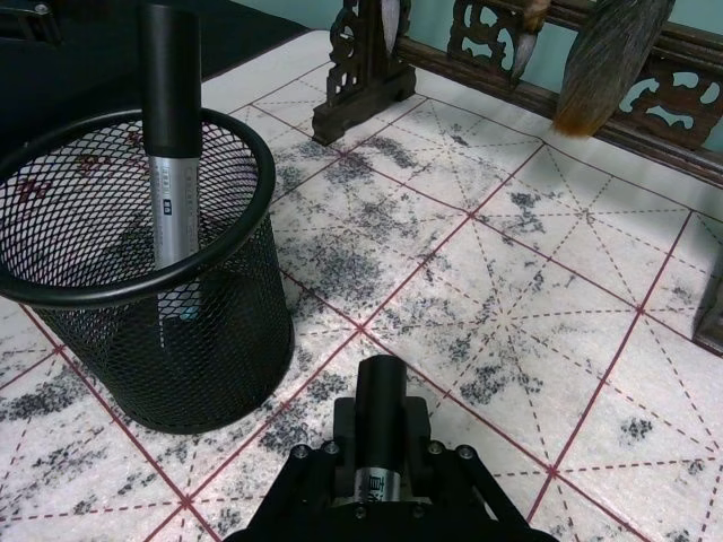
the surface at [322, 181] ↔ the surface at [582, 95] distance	14.9 centimeters
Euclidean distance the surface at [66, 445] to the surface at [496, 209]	24.0 centimeters
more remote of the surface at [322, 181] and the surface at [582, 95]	the surface at [322, 181]
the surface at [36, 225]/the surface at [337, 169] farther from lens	the surface at [337, 169]
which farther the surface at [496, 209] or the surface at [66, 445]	the surface at [496, 209]
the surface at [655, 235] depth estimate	25.0 centimeters
